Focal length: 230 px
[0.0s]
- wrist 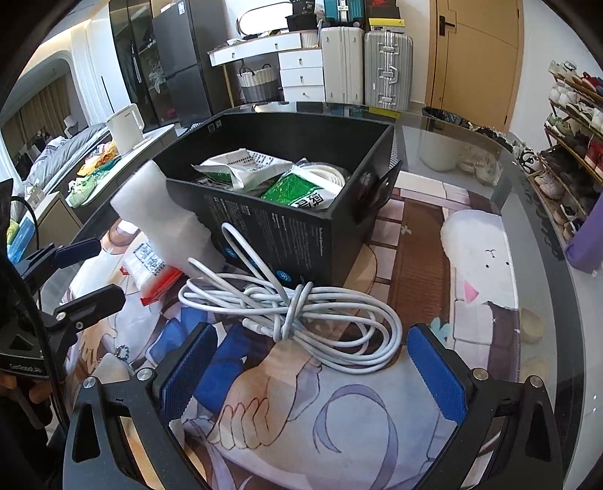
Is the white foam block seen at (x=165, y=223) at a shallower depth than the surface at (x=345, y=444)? No
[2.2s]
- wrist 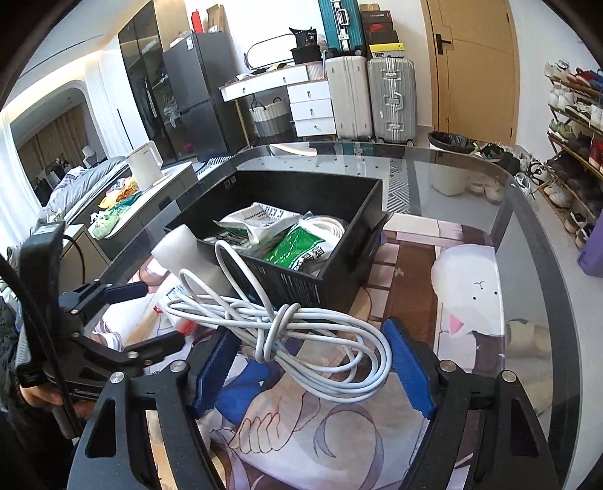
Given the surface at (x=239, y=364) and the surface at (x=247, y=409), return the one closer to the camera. Depth-wise, of the surface at (x=239, y=364) and the surface at (x=247, y=409), the nearer is the surface at (x=247, y=409).
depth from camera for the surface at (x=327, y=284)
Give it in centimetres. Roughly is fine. The camera is separated from the surface at (x=327, y=284) by 13 centimeters.
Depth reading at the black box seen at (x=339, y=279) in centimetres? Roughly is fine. Measured from the camera, the black box seen at (x=339, y=279) is 14 centimeters away.
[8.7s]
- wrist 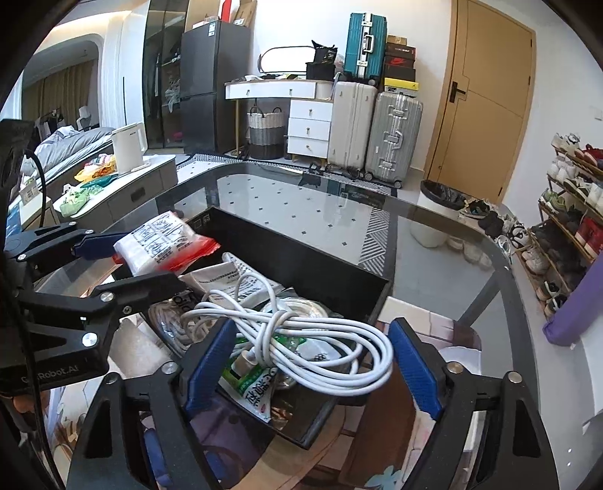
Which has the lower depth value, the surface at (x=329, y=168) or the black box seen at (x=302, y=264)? The nearer to the camera, of the surface at (x=329, y=168) and the black box seen at (x=302, y=264), is the black box seen at (x=302, y=264).
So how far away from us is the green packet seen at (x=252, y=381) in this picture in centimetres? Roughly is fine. The camera is separated from the green packet seen at (x=252, y=381) by 13 centimeters.
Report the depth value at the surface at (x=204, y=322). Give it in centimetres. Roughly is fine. From the lens, the surface at (x=204, y=322) is about 12 centimeters away.
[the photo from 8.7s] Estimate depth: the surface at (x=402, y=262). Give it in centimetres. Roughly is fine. The surface at (x=402, y=262) is at a depth of 33 centimeters.
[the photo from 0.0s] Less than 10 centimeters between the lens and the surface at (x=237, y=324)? No
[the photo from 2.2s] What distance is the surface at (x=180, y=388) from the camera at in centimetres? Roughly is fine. Judging by eye, the surface at (x=180, y=388) is 6 centimeters from the camera.
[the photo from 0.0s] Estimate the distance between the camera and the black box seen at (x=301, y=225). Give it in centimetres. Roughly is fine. The estimated depth of the black box seen at (x=301, y=225) from the camera is 9 centimeters.
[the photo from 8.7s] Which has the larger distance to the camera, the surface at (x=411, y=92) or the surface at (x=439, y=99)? Of the surface at (x=411, y=92) and the surface at (x=439, y=99), the one with the larger depth is the surface at (x=439, y=99).
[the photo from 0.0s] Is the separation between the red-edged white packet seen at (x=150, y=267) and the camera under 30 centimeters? Yes
